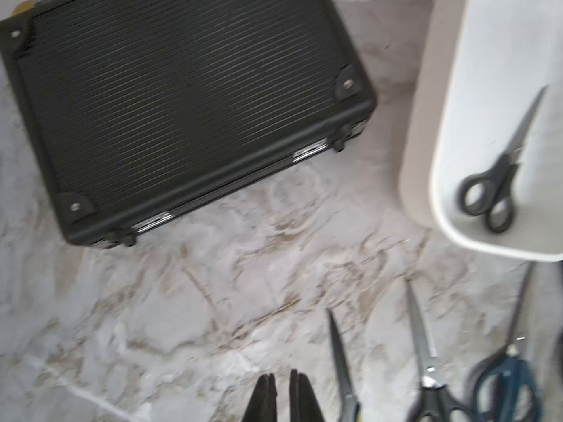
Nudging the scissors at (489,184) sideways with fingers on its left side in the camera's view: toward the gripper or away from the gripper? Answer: away from the gripper
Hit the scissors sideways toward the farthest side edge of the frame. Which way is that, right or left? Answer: left
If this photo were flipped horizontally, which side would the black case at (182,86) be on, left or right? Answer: right
